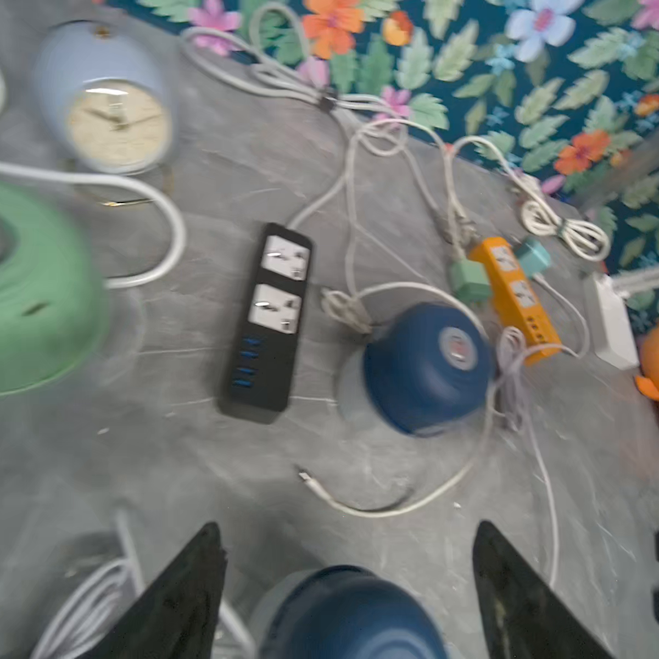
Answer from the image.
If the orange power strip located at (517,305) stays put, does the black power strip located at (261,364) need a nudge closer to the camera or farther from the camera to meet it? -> farther
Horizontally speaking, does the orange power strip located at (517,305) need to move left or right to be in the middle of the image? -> left
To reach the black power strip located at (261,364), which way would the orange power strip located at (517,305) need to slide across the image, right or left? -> left
